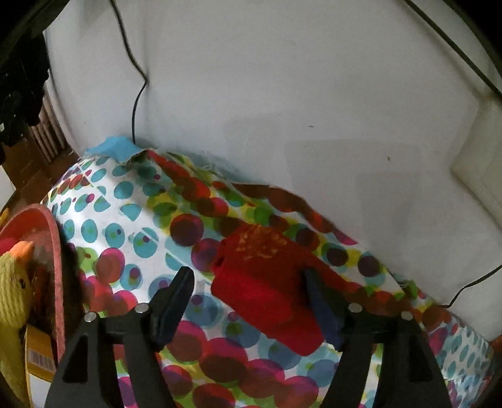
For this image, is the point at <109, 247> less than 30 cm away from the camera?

Yes

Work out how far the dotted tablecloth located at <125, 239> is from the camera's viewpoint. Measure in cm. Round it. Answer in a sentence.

The depth of the dotted tablecloth located at <125, 239> is 14 cm.

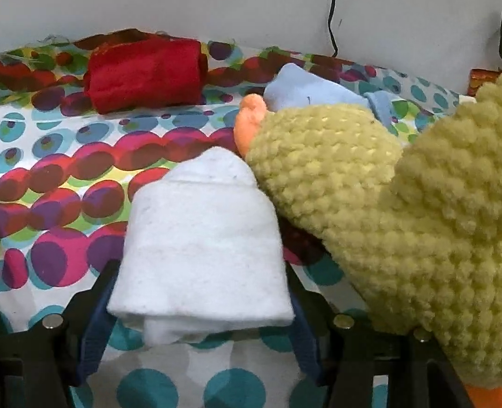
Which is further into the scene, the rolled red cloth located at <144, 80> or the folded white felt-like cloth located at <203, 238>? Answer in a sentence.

In this photo, of the rolled red cloth located at <144, 80> and the folded white felt-like cloth located at <203, 238>, the more distant one is the rolled red cloth.

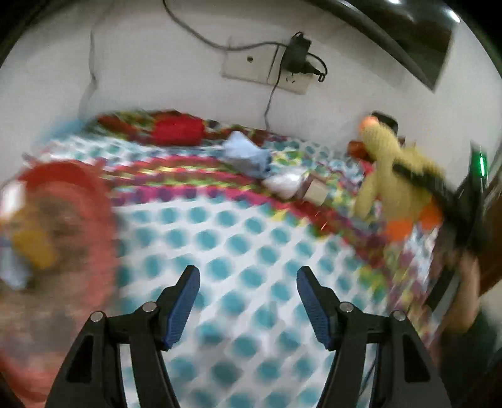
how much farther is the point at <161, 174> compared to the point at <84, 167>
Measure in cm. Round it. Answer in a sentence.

Relative to the point at <84, 167>, the point at <161, 174> is further back by 8 cm.

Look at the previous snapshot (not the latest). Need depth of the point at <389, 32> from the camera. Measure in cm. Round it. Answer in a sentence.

The point at <389, 32> has a depth from the camera of 24 cm.

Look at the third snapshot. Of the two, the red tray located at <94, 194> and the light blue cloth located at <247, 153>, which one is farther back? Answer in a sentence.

Measured from the camera, the farther of the red tray located at <94, 194> and the light blue cloth located at <247, 153> is the light blue cloth.

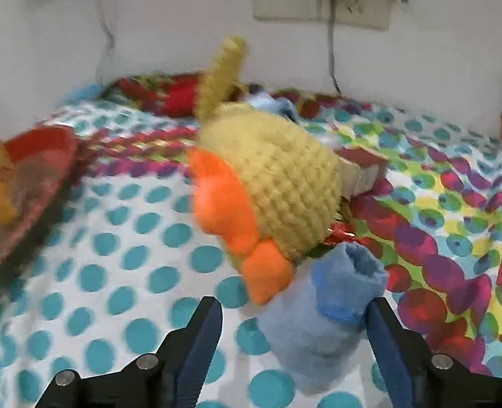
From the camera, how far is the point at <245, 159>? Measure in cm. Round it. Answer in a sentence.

From the lens, the point at <245, 159> is about 14 cm away.

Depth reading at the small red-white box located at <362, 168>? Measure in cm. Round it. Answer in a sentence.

In this image, the depth of the small red-white box located at <362, 168> is roughly 20 cm.

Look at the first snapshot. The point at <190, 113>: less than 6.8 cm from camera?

No

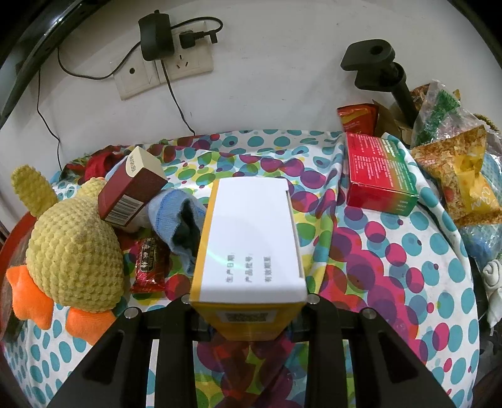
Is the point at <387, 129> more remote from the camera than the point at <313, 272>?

Yes

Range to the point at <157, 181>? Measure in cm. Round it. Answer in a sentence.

The point at <157, 181> has a depth from the camera of 13 cm.

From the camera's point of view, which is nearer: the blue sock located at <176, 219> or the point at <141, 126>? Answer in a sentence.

For the blue sock located at <176, 219> versus the point at <141, 126>, closer to the camera is the blue sock located at <176, 219>.

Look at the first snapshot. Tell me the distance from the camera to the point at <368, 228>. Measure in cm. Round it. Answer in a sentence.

The point at <368, 228> lies at roughly 12 cm from the camera.

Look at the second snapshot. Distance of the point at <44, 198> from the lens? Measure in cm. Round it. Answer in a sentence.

The distance from the camera to the point at <44, 198> comes out to 13 cm.

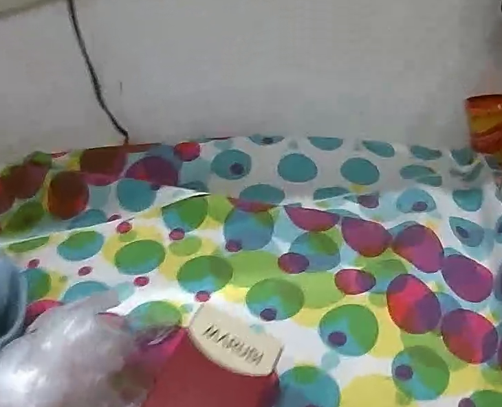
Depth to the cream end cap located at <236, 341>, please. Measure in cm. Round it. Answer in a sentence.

From the lens, the cream end cap located at <236, 341> is about 12 cm away.

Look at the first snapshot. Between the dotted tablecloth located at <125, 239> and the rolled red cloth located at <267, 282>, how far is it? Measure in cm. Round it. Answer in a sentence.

The straight-line distance between the rolled red cloth located at <267, 282> and the dotted tablecloth located at <125, 239> is 12 cm.

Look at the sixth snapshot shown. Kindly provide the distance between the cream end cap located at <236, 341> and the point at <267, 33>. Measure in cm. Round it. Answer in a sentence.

The segment joining the cream end cap located at <236, 341> and the point at <267, 33> has a length of 19 cm.

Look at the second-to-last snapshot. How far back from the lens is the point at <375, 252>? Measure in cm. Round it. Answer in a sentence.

The point at <375, 252> lies at roughly 13 cm from the camera.

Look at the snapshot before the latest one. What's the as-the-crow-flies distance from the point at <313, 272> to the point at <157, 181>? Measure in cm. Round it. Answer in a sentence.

distance from the point at <313, 272> to the point at <157, 181> is roughly 13 cm

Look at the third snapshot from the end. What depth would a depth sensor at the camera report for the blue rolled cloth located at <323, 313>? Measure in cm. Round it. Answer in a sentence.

In camera coordinates, the blue rolled cloth located at <323, 313> has a depth of 11 cm.

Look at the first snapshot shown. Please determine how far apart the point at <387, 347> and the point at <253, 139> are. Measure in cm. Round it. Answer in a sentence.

Measured in 3D, the distance from the point at <387, 347> to the point at <253, 139> is 15 cm.

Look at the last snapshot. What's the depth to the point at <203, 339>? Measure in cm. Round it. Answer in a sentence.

The point at <203, 339> has a depth from the camera of 12 cm.

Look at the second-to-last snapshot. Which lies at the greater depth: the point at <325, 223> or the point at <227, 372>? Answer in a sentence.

Between the point at <325, 223> and the point at <227, 372>, the greater distance from the camera belongs to the point at <325, 223>.

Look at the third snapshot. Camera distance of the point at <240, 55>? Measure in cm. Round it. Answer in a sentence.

From the lens, the point at <240, 55> is about 25 cm away.

